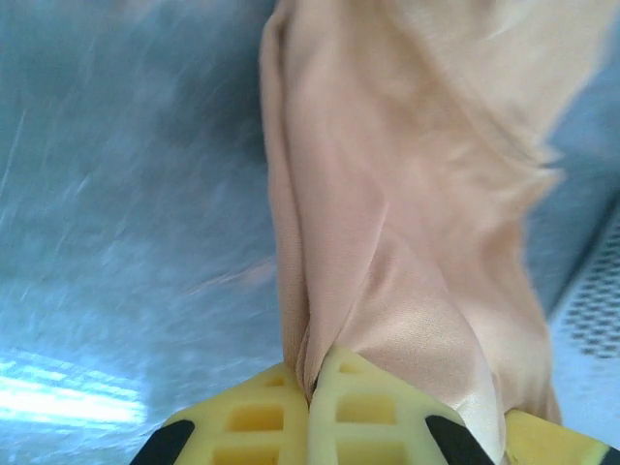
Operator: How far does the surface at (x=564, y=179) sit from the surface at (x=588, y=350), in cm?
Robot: Somewhere around 18.1 cm.
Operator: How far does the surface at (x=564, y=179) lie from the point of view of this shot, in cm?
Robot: Approximately 32.9 cm.
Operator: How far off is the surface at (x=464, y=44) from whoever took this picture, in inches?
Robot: Around 8.0 in.
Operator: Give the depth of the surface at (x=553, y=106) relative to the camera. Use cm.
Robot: The depth is 28.7 cm.
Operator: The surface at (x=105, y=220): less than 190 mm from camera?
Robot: Yes
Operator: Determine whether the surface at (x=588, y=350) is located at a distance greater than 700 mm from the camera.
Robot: No
